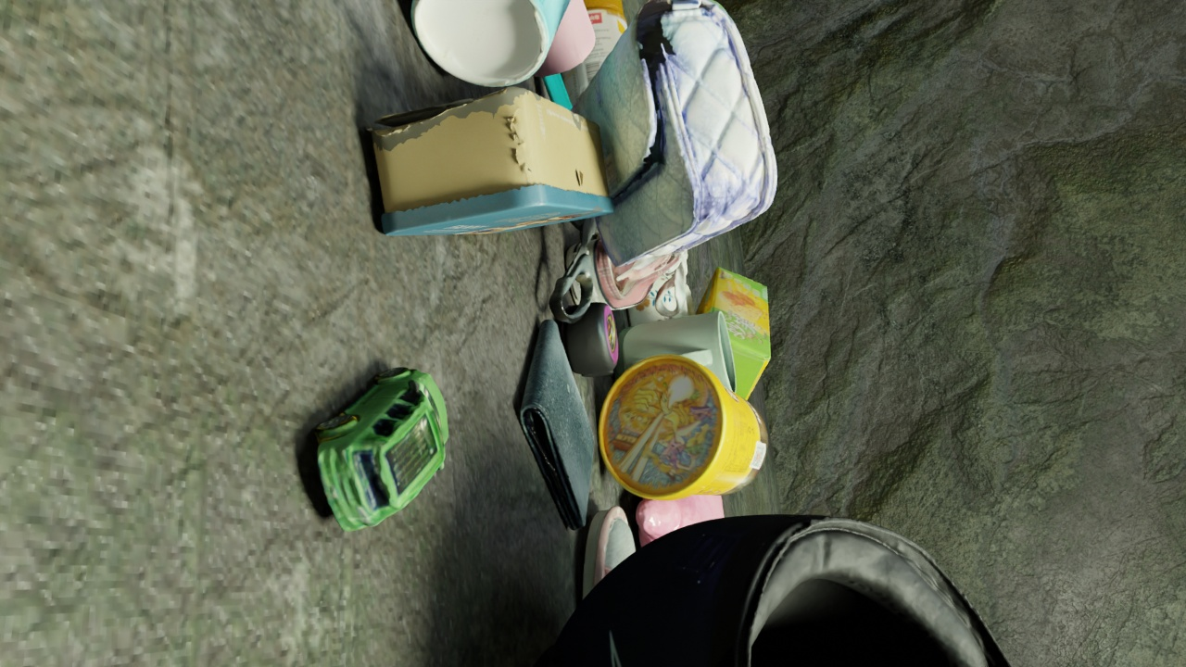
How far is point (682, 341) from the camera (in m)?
0.763
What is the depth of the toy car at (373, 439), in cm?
35.3
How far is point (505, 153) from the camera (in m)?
0.431
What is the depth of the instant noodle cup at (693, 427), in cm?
72.7
